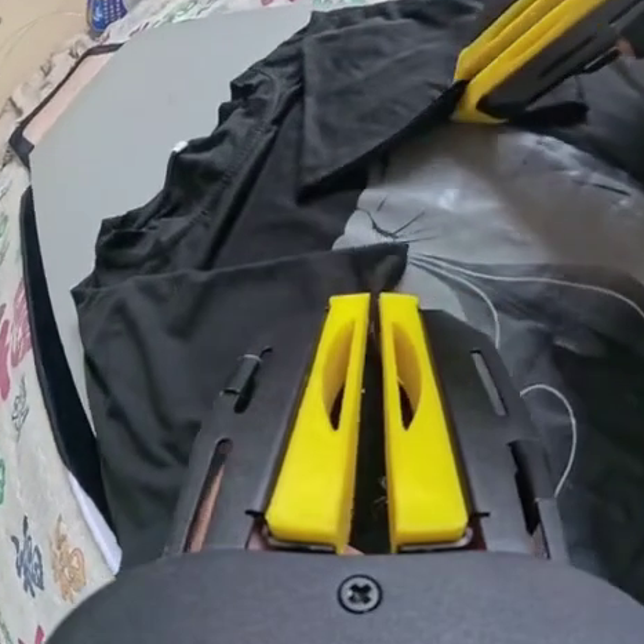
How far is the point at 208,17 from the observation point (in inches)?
24.96

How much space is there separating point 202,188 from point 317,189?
0.412 ft

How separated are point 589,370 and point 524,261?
6.3 centimetres

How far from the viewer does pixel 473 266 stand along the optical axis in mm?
187

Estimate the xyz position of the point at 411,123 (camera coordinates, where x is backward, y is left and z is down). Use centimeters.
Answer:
(-23.0, -5.7, -13.1)

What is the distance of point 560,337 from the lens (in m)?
0.151

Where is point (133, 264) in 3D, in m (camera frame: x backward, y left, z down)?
(-0.335, 0.175, -0.050)

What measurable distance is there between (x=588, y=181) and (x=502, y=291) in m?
0.084

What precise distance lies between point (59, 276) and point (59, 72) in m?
1.501

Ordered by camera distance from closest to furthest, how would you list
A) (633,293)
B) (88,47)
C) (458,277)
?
(633,293)
(458,277)
(88,47)

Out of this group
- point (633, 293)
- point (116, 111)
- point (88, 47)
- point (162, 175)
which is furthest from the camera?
point (88, 47)

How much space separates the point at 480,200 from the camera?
7.80 inches

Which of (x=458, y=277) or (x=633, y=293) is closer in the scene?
(x=633, y=293)

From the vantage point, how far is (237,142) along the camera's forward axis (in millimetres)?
321

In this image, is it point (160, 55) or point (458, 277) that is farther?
point (160, 55)

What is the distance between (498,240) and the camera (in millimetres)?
185

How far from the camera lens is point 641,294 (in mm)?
138

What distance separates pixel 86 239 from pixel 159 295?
0.770 ft

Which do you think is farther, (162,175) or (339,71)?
(162,175)

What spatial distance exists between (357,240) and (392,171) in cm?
5.4

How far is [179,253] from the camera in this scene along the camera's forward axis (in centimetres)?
31.0

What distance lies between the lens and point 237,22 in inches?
20.72

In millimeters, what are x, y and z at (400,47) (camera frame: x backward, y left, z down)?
(-275, -61, -235)
